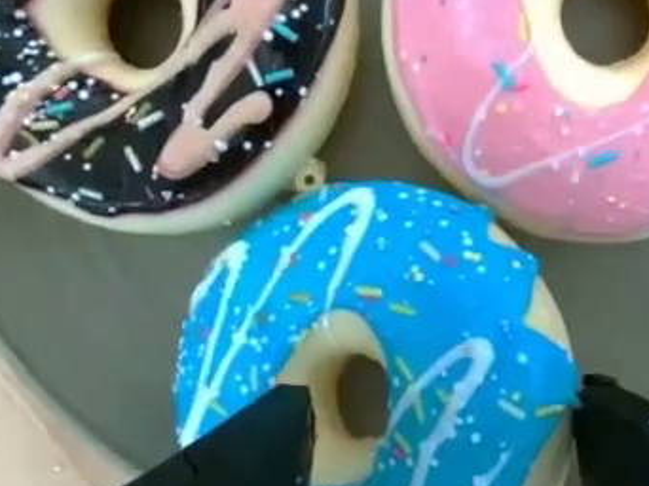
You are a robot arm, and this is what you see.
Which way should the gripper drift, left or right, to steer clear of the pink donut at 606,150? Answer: Left
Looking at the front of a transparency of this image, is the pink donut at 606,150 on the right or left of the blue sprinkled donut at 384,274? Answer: Right
